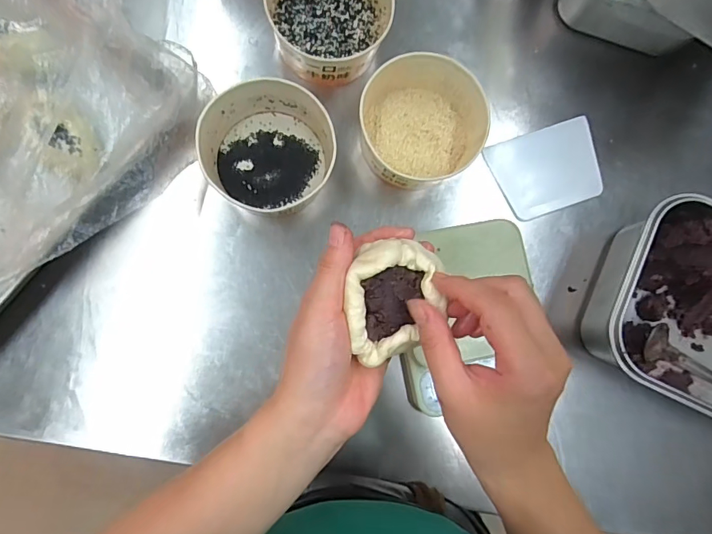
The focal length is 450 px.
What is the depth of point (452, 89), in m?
0.450
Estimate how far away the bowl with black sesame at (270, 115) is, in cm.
47.0
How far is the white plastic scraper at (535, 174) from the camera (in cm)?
52.4
